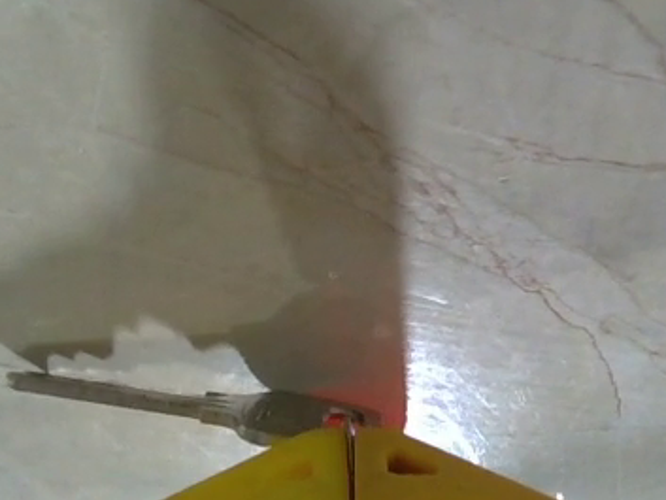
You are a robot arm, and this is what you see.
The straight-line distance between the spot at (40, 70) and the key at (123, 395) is 6.2 centimetres.
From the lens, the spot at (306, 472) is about 8.4 centimetres away.
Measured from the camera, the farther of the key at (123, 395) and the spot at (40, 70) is the key at (123, 395).
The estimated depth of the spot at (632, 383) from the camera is 12.7 centimetres.
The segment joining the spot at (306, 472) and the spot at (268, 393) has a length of 3.7 centimetres.
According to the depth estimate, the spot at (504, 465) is 14.8 centimetres from the camera.
